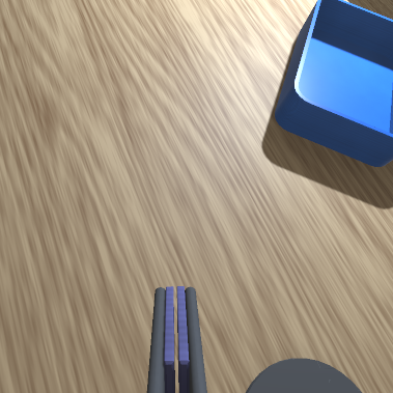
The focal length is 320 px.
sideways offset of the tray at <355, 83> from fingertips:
19.1 cm to the right
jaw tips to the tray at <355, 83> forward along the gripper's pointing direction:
28.2 cm
